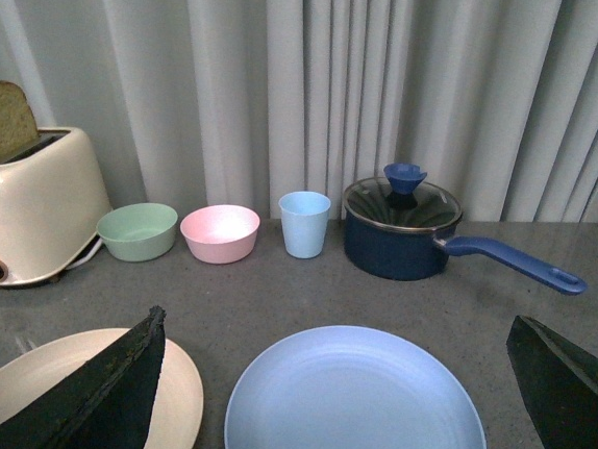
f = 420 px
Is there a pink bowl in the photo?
Yes, there is
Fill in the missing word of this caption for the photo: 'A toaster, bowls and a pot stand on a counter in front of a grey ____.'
Curtain
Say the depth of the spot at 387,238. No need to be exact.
0.54 metres
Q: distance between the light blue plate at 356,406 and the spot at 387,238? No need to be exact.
0.23 metres
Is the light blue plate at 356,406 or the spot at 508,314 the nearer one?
The light blue plate at 356,406
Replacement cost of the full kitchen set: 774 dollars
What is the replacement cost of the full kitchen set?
774 dollars
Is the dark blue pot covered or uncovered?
Covered with a lid
